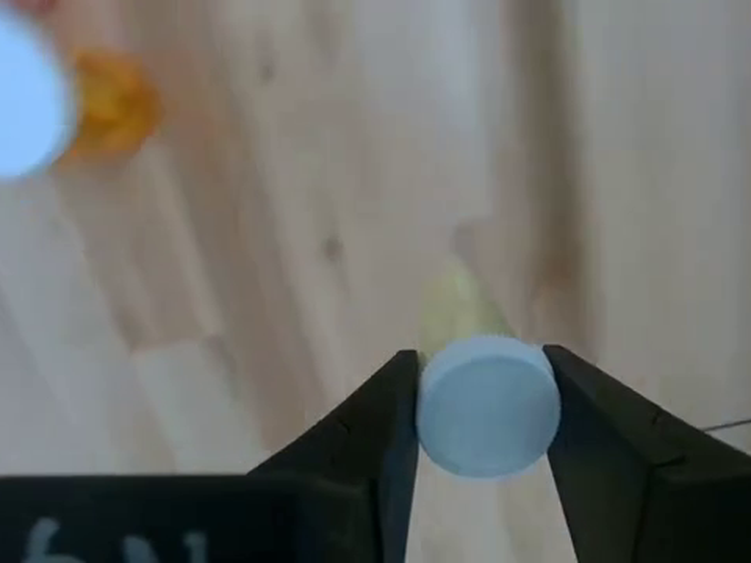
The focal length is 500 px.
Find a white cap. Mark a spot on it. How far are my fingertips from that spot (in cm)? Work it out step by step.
Where the fingertips would meet: pixel (474, 369), depth ~ 10.9 cm
White cap: pixel (488, 399), depth ~ 8.5 cm
Ahead = object depth - fingertip depth = 8.5 - 10.9 = -2.4 cm
Right of the fingertips ~ 0.0 cm
Down from the fingertips ~ 0.1 cm
Total distance = sqrt(ahead**2 + right**2 + down**2) = sqrt((-2.4)**2 + 0.0**2 + 0.1**2) = 2.4 cm
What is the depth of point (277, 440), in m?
0.249
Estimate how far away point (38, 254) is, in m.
0.213
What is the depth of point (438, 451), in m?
0.086
